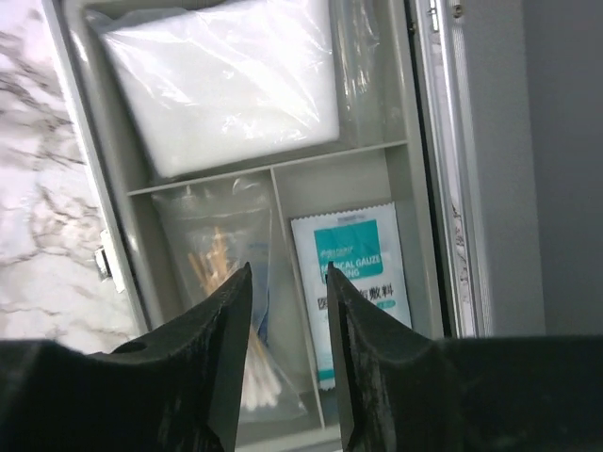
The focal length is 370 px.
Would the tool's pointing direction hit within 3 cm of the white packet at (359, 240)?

Nope.

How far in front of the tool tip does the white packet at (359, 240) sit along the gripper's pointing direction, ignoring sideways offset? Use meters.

0.050 m.

